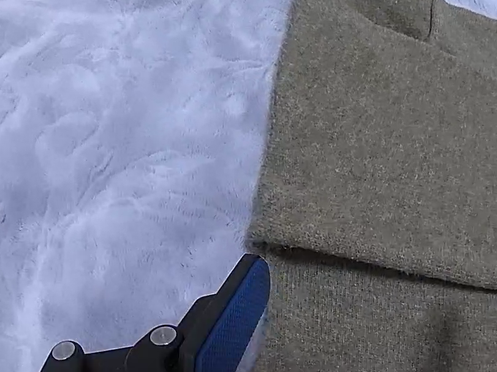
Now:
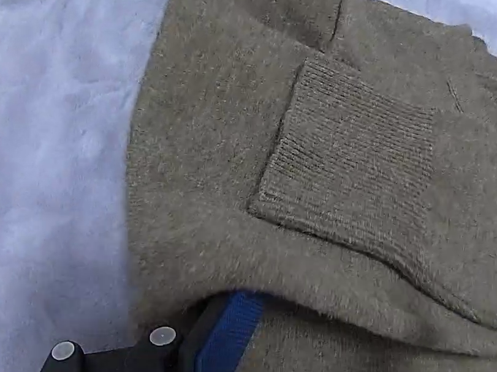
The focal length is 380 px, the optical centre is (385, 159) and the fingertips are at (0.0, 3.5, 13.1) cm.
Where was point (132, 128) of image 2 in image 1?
[274, 93]
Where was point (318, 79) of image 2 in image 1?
[425, 60]
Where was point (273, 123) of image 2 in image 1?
[392, 91]
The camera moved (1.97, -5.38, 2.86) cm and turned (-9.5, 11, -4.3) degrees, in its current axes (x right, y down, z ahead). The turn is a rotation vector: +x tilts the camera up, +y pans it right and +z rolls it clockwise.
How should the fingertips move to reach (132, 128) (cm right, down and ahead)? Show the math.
Same point in image 1: (274, 93)
Lens distortion: noticeable, but triangulation still works here
With the camera's turn undone = (274, 93) rotated by (9.5, -11, 4.3) degrees = (190, 5)
Shift in y = 5 - 128 = -123 px
Pixels from centre = 5 - 159 = -154 px
Depth = (focal length * move down - pixels from centre * move ahead) / shift = (380 * (-5.38) - (-154) * 2.86) / (-123) = (-2044.4 - (-440.44)) / (-123) = -1603.96 / (-123) = 13.0 cm
Right of the camera: about -10.4 cm
Down from the camera: about -1.3 cm
From the fingertips = (right, down, depth) - fingertips = (-10.4, -1.3, 13.0) - (0.0, 3.5, 13.1) = (-10.4, -4.8, -0.1) cm
Between the fingers? no
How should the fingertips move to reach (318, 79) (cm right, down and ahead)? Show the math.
Same point in image 1: (425, 60)
Lens distortion: small
With the camera's turn undone = (425, 60) rotated by (9.5, -11, 4.3) degrees = (362, -10)
Shift in y = -10 - 79 = -89 px
Pixels from centre = -10 - 159 = -169 px
Depth = (focal length * move down - pixels from centre * move ahead) / shift = (380 * (-5.38) - (-169) * 2.86) / (-89) = (-2044.4 - (-483.34)) / (-89) = -1561.06 / (-89) = 17.5 cm
Right of the camera: about -3.2 cm
Down from the camera: about -3.8 cm
From the fingertips = (right, down, depth) - fingertips = (-3.2, -3.8, 17.5) - (0.0, 3.5, 13.1) = (-3.2, -7.3, 4.4) cm
Between the fingers? no
